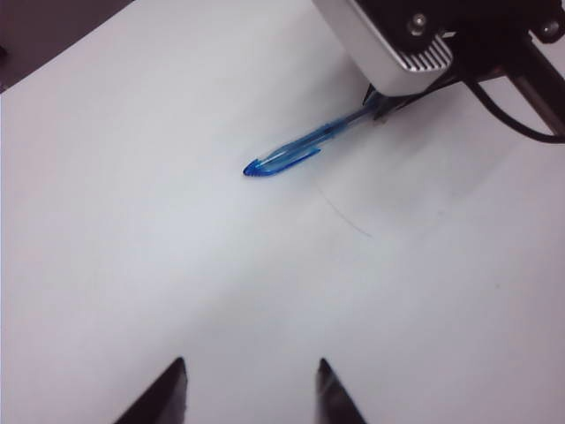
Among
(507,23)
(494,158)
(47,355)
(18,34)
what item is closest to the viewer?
(507,23)

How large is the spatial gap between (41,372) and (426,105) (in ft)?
0.984

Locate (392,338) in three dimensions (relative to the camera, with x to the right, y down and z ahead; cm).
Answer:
(6.4, 7.8, 25.0)

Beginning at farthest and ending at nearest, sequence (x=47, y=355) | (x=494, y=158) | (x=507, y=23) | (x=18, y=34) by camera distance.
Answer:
(x=18, y=34)
(x=494, y=158)
(x=47, y=355)
(x=507, y=23)

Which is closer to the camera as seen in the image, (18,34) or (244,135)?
(244,135)

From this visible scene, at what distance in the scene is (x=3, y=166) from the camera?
0.255 m

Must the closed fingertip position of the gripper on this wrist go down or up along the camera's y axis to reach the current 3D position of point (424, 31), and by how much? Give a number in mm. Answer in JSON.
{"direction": "up", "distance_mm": 104}

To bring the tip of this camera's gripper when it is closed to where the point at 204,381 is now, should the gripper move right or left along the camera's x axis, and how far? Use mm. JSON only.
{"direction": "left", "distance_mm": 41}

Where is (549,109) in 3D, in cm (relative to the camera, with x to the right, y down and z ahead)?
(11.3, -4.5, 17.6)

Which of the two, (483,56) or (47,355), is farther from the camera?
(47,355)

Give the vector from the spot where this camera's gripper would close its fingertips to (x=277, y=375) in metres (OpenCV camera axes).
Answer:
(0.002, 0.059, 0.146)

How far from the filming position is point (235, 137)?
0.893ft

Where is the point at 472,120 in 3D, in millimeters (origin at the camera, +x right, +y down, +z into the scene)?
(131, -66, 289)

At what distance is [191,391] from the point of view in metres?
0.235

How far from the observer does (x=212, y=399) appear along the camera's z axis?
23.5 centimetres

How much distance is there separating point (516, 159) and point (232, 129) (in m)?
0.201

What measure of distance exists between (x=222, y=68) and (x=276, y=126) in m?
0.057

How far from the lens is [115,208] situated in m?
0.255

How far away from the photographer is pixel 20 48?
628 millimetres

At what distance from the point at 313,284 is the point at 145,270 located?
0.345 ft

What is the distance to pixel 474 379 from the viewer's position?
249 millimetres

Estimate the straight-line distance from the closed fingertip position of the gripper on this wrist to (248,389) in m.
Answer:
0.158

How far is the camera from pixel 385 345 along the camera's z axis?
0.249 meters

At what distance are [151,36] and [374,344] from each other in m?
0.256

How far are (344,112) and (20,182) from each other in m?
0.216

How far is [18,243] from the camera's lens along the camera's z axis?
245 mm

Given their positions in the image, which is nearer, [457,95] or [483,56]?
[483,56]
